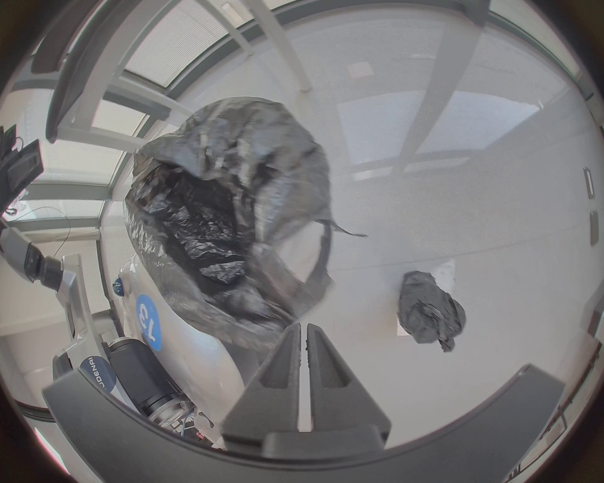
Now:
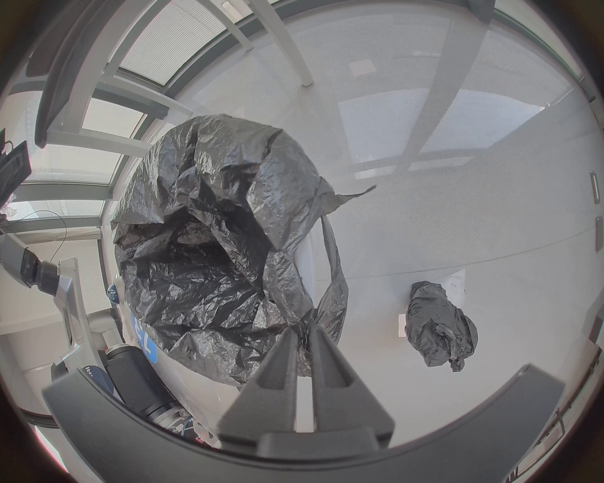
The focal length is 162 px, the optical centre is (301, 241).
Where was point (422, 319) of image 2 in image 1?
[411, 300]
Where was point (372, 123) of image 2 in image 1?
[366, 126]
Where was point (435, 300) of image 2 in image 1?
[424, 285]
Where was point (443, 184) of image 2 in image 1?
[432, 181]
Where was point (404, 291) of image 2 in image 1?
[397, 281]
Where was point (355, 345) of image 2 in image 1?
[351, 334]
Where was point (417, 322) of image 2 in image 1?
[407, 304]
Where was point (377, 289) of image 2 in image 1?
[371, 279]
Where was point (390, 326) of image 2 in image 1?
[384, 315]
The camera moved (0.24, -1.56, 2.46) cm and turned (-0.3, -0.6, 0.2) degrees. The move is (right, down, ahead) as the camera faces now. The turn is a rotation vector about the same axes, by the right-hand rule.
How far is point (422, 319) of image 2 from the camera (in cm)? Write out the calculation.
Match in image 1: (411, 300)
Lens distortion: too large to triangulate
Depth by eye ~ 14.5 cm
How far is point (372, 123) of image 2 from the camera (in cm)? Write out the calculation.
Match in image 1: (366, 126)
Lens distortion: too large to triangulate
Depth by eye ~ 25.1 cm
